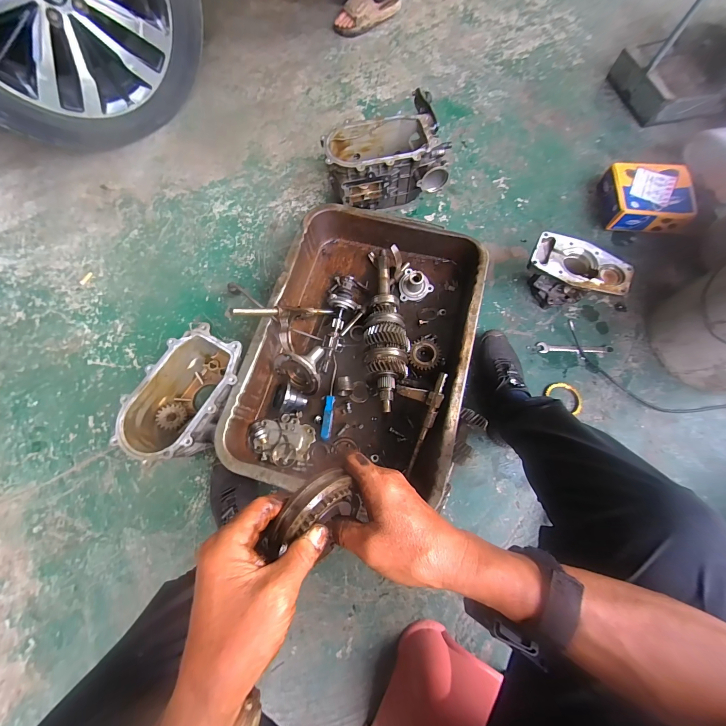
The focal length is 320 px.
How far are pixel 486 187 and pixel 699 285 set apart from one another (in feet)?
1.73

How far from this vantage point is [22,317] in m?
0.79

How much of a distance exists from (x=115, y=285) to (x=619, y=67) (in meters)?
1.51

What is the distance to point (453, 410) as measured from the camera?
0.60 m

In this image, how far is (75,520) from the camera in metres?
0.65

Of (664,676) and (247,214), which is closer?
(664,676)

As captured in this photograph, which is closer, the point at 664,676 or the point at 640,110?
the point at 664,676

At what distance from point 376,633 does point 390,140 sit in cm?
104.6

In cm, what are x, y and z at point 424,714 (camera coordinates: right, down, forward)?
(8.4, 48.0, 43.1)

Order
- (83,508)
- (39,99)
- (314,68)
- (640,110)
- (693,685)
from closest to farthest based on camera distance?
(693,685)
(83,508)
(39,99)
(640,110)
(314,68)

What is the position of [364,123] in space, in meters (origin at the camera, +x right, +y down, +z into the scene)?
(0.003, -0.561, 0.740)

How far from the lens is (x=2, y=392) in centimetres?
73.4

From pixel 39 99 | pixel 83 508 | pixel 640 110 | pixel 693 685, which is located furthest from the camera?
pixel 640 110

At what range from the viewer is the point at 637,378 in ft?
2.27

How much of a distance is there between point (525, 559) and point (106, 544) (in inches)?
30.83

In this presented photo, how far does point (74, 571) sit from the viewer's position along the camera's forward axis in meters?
0.62

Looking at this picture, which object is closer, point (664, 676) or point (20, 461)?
point (664, 676)

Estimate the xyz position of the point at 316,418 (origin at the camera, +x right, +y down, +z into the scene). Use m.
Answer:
(-0.101, 0.121, 0.691)

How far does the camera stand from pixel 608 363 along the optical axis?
2.353ft

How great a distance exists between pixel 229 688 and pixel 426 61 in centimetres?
142.9

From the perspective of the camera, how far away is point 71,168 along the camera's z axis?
3.122 feet

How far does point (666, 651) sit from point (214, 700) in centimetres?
27.4

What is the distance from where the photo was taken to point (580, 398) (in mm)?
691
